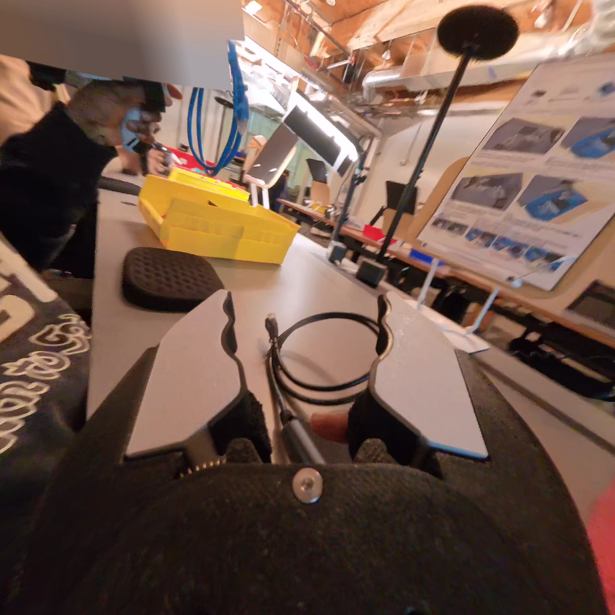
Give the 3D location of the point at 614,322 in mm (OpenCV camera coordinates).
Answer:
(2047, 97, 1722)

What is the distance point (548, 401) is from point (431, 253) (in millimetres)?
354

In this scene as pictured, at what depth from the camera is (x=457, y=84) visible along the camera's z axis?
1.453 m

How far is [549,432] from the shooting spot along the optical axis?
360mm

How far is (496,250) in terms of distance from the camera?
0.518 metres

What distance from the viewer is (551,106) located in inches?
20.37

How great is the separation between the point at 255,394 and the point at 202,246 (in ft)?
1.189

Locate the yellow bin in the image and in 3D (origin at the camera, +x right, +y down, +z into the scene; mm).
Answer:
[219,229], at (-170, -151, 501)

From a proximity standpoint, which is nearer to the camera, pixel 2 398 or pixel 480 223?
pixel 2 398

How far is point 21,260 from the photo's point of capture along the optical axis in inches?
9.05

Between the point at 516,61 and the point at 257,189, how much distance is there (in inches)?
123.61

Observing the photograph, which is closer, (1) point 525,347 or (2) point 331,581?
(2) point 331,581

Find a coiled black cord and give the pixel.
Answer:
(319,359)

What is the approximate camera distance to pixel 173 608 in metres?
0.037

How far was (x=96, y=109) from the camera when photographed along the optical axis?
304 millimetres

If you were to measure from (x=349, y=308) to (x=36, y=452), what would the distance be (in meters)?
0.466

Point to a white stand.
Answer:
(428,284)

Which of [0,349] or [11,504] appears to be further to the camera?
[0,349]

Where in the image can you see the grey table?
(316, 266)

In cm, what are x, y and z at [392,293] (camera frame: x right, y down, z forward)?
(4.0, -0.7, 12.2)

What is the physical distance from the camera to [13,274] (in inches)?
8.62
